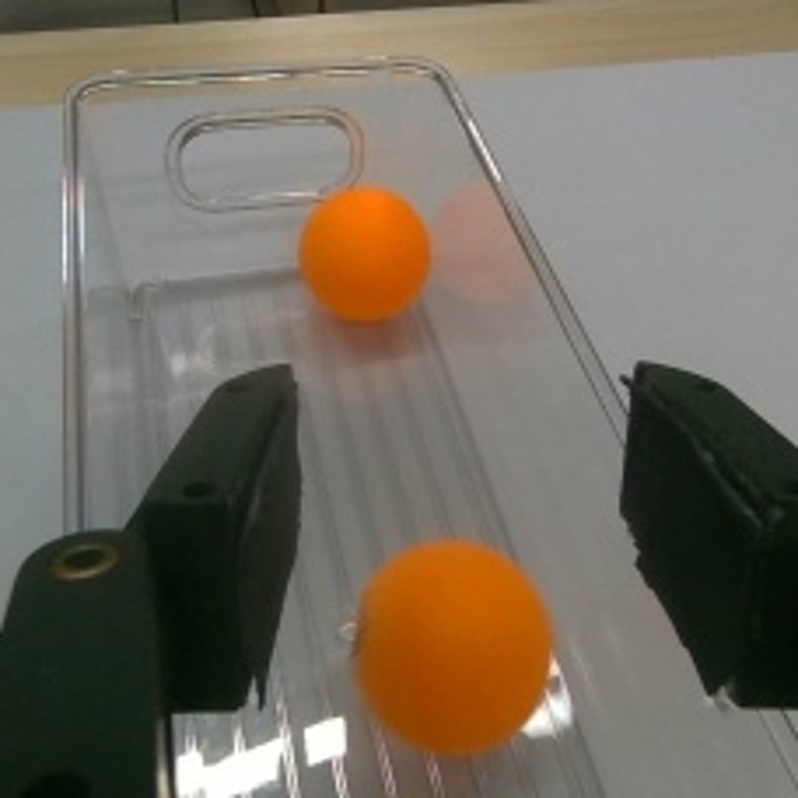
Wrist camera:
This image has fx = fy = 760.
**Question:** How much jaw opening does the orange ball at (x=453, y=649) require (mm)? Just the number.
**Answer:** 40

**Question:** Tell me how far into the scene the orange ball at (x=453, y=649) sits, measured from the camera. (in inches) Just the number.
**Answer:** 5.8

